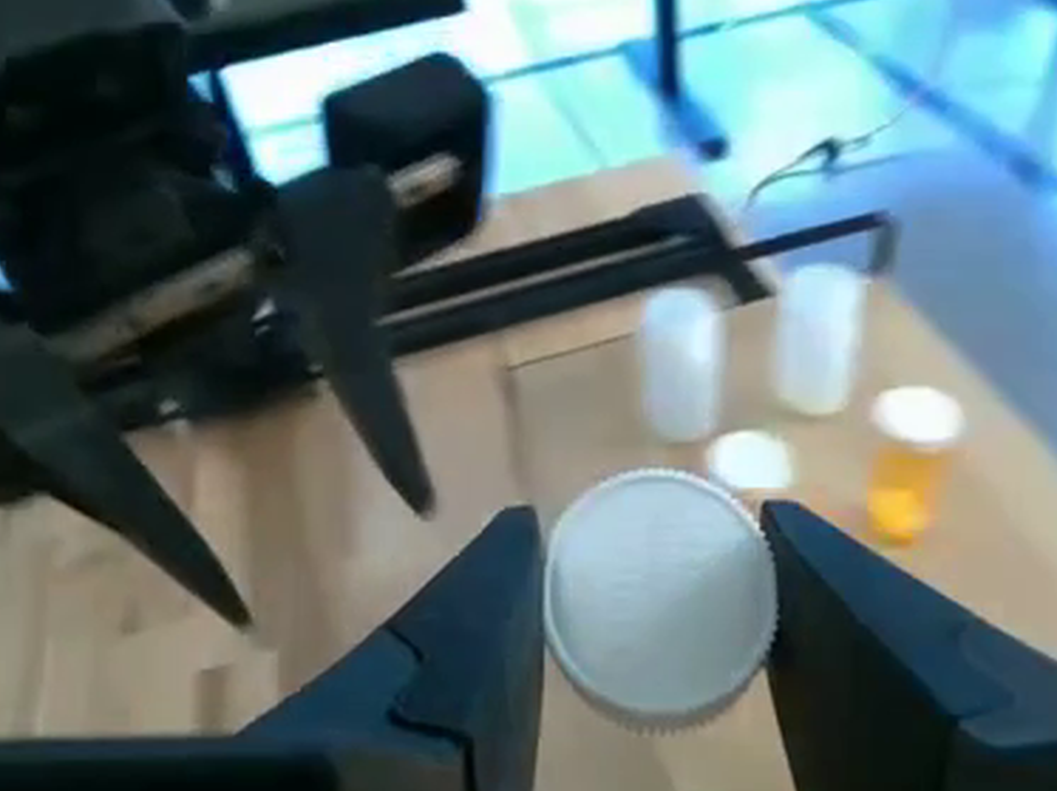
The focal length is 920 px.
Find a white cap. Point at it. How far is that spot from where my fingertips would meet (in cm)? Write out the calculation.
Where the fingertips would meet: pixel (657, 541), depth ≈ 10.9 cm
White cap: pixel (658, 579), depth ≈ 9.5 cm
Forward = object depth - fingertip depth = 9.5 - 10.9 = -1.4 cm
Right of the fingertips ≈ -0.1 cm
Down from the fingertips ≈ 0.2 cm
Distance = √(forward² + right² + down²) = √((-1.4)² + (-0.1)² + 0.2²) = 1.4 cm
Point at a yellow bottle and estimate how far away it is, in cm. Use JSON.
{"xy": [919, 415], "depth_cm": 30.9}
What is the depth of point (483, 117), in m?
0.237
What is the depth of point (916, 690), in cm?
6.4
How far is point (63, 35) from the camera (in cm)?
17.4
